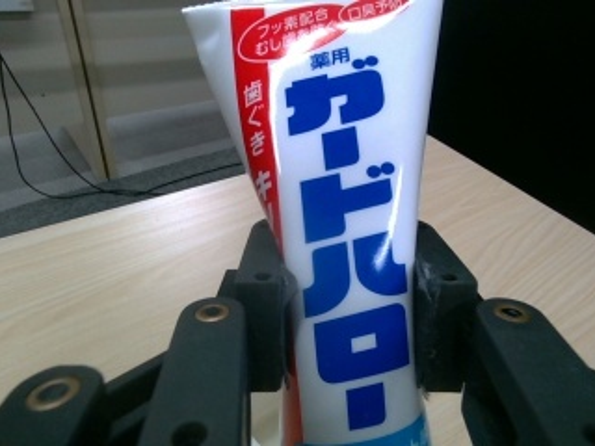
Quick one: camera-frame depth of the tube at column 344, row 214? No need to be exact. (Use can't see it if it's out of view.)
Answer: About 8 cm.
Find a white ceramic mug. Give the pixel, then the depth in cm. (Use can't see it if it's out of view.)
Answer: can't see it
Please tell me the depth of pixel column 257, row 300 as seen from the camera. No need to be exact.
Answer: About 8 cm.
